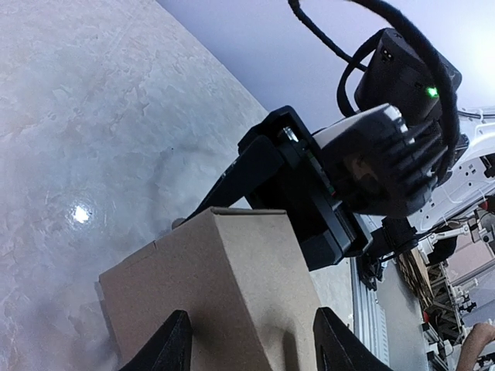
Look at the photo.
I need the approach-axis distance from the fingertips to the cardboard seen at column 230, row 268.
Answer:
0.9 cm
